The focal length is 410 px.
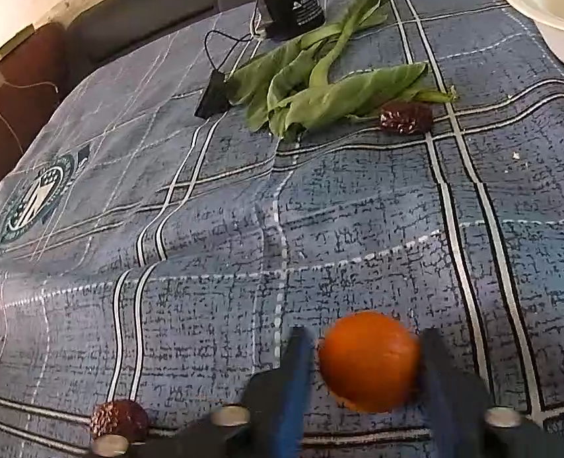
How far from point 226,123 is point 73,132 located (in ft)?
0.942

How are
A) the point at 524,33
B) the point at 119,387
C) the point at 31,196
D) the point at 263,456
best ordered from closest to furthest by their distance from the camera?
the point at 263,456 → the point at 119,387 → the point at 524,33 → the point at 31,196

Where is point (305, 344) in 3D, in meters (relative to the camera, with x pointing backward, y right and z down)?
(-0.111, 0.006, 0.032)

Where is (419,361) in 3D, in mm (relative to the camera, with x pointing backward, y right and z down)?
(-103, 37, 37)

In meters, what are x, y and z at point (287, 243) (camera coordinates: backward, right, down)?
(-0.172, 0.002, 0.006)

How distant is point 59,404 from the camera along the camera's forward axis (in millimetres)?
175

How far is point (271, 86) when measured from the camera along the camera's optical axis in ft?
0.842

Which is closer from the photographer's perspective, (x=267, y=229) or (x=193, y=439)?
(x=193, y=439)

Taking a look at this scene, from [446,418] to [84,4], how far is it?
6.503 feet

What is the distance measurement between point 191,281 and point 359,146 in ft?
0.338

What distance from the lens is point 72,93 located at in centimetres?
57.4

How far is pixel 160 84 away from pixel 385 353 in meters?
0.400

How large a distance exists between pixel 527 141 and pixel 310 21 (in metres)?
0.259

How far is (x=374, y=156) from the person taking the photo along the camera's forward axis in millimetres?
188

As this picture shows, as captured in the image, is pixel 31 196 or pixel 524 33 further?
pixel 31 196

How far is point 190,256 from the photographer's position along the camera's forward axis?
0.630 feet

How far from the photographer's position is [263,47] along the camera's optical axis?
0.358 m

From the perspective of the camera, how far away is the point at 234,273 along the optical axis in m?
0.174

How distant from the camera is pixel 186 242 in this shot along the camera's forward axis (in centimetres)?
20.0

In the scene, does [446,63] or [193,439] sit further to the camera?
[446,63]

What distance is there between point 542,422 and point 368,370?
0.178 ft

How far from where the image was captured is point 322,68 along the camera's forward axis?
266 mm

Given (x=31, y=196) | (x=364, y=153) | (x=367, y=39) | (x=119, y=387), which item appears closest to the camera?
(x=119, y=387)
